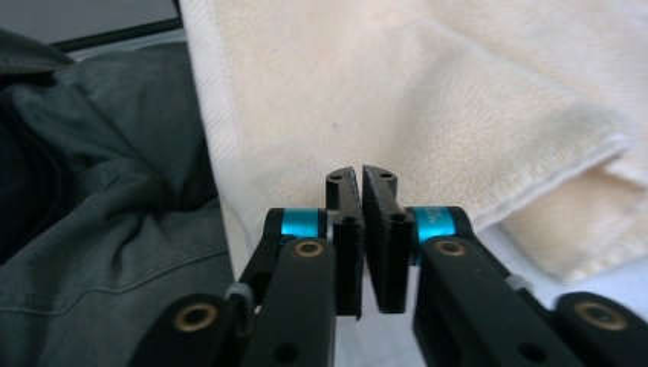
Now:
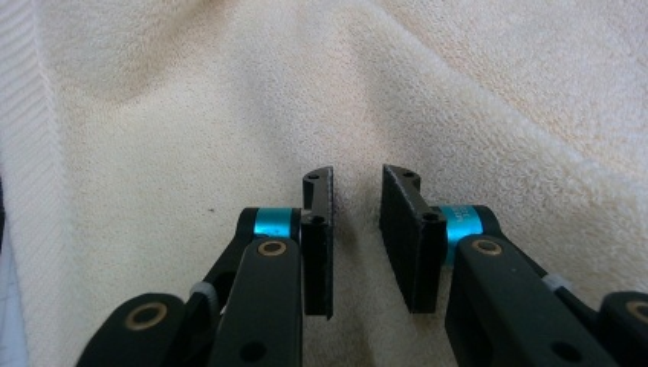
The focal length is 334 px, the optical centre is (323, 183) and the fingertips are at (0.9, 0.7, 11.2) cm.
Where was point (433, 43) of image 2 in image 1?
[481, 44]
